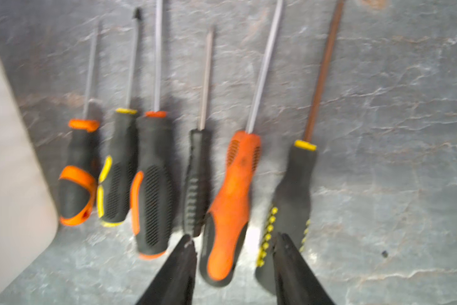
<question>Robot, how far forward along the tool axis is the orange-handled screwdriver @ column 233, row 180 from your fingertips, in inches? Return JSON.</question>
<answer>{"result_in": 1.9}</answer>
